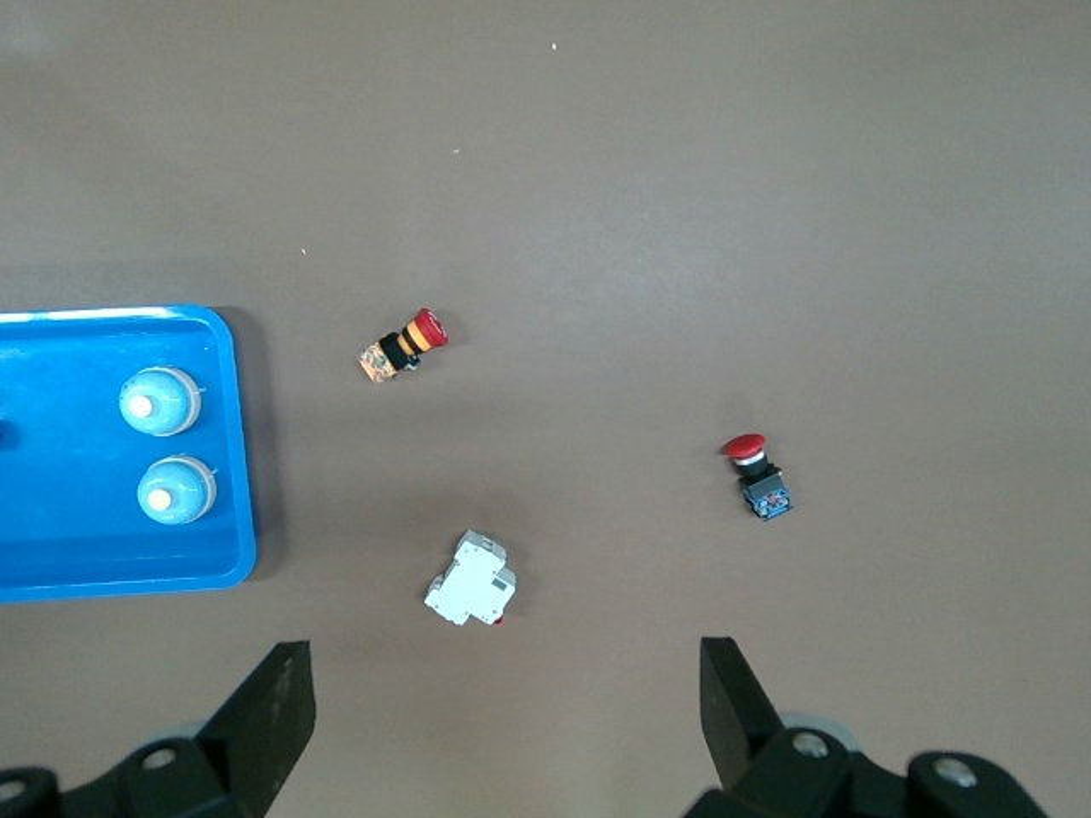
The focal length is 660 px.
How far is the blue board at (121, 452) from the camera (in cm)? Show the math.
Actual span ≈ 26.1 cm
Opposite edges: (114, 308), (129, 594)
Span in the image = √((129 − 114)² + (594 − 308)²) = 286 px
Distance from the camera = focal length × actual span ÷ span in the image = 660 × 26.1 ÷ 286 = 60.2 cm
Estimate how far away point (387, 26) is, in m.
0.582
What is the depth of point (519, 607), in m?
0.661
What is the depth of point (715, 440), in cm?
64.6
